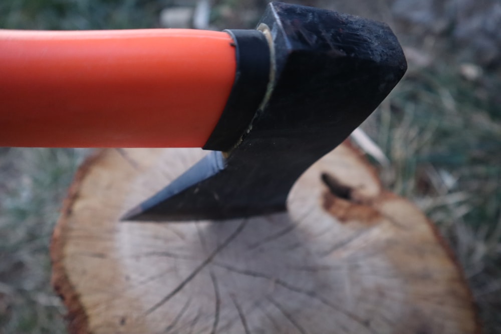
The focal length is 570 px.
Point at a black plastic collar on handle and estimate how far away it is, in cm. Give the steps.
Position in the image: (243, 89)
Edge pixels: (225, 150), (260, 31)
Apparent size = √((260 − 225)² + (150 − 31)²) = 124 px
Physical size ≈ 5.0 cm
Distance from the camera = focal length × physical size / apparent size = 570 × 5.0 / 124 = 23.0 cm
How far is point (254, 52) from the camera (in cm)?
22.5
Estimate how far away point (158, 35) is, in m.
0.221
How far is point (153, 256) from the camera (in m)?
0.324
